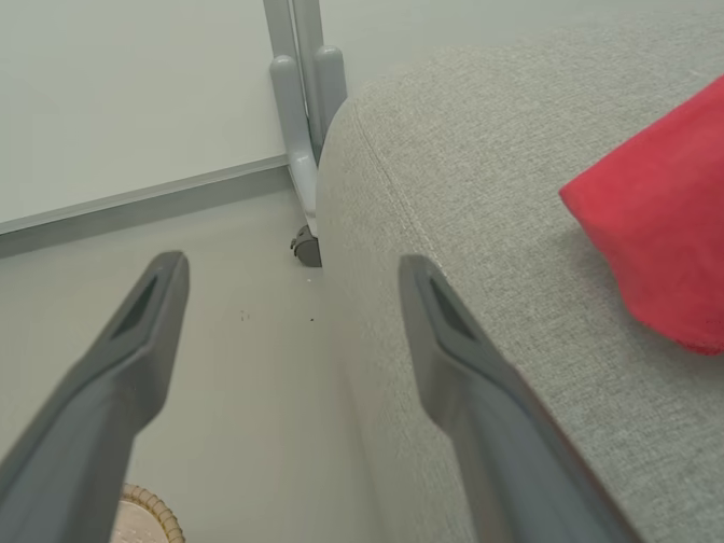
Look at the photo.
### Estimate how far from the lens point (192,206) is.
(1) 21.4 in (2) 33.7 in (3) 13.5 in
2

### Estimate how far from the lens point (10,242) is.
(1) 55.4 in (2) 32.7 in
2

### Estimate how far from the lens point (171,49) is.
(1) 39.4 in (2) 26.1 in
2

